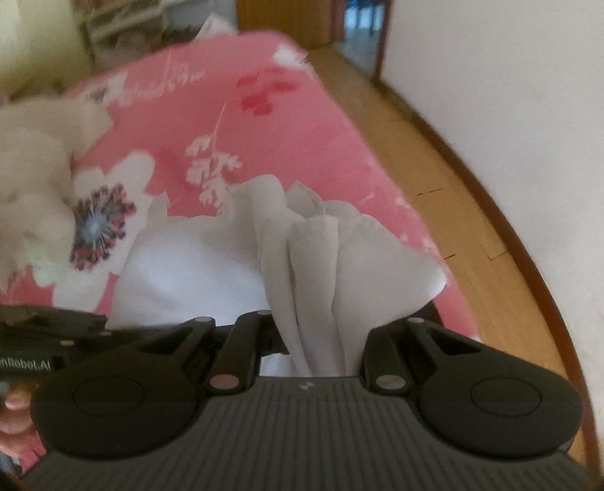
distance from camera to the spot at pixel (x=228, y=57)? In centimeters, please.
42 cm
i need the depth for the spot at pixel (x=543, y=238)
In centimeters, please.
63 cm
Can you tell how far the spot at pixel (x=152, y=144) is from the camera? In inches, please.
12 in
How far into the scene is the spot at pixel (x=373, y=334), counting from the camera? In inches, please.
3 in
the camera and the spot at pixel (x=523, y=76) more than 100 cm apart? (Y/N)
N
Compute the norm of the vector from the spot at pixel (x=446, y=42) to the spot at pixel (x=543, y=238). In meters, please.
0.71 m
